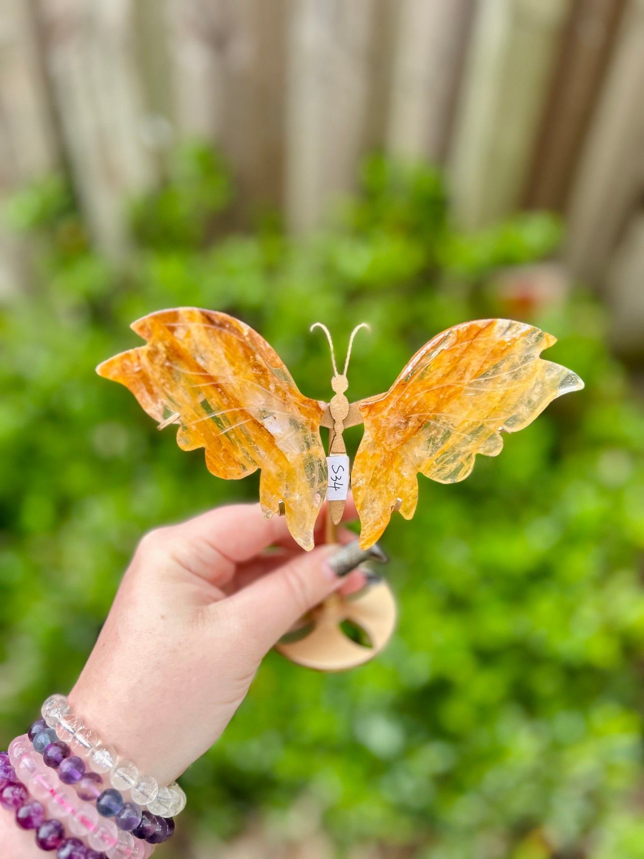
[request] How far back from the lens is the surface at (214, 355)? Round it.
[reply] 29 cm
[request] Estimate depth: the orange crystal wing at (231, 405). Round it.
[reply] 30 cm
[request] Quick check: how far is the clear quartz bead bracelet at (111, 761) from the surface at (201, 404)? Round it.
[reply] 13 cm
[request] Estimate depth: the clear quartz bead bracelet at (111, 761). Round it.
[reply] 28 cm
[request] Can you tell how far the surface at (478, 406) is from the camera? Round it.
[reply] 30 cm
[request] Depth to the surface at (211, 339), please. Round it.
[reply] 29 cm
